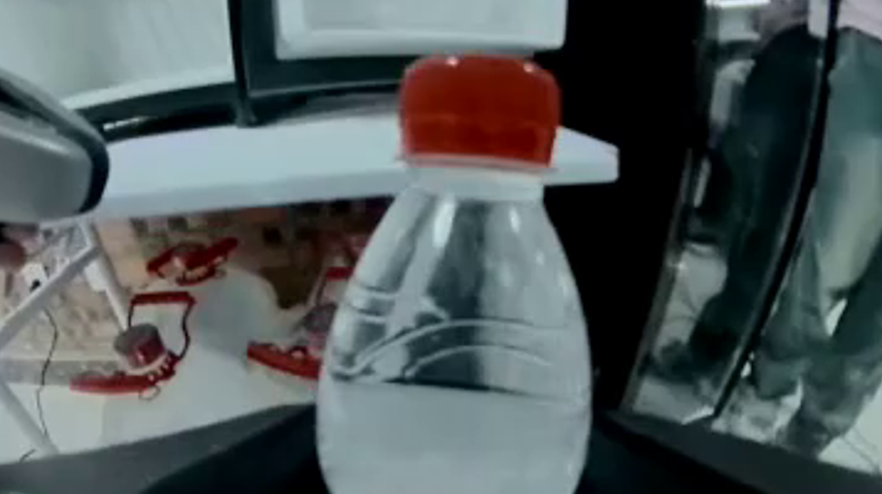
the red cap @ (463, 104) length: 1.2 inches
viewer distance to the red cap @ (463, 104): 2.5 inches
